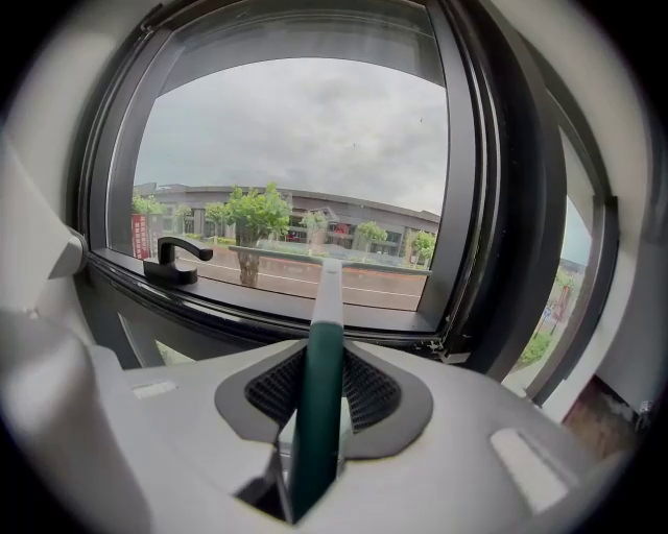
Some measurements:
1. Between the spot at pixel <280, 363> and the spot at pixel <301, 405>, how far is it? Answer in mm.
Looks like 33 mm.
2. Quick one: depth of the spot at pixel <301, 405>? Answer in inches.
I'd estimate 2.8 in.
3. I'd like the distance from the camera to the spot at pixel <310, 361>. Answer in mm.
Depth: 83 mm.
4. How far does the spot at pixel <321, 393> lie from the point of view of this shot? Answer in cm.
7.2 cm from the camera.
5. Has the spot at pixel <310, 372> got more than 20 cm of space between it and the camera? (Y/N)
N
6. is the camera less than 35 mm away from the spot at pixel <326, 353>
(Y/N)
N
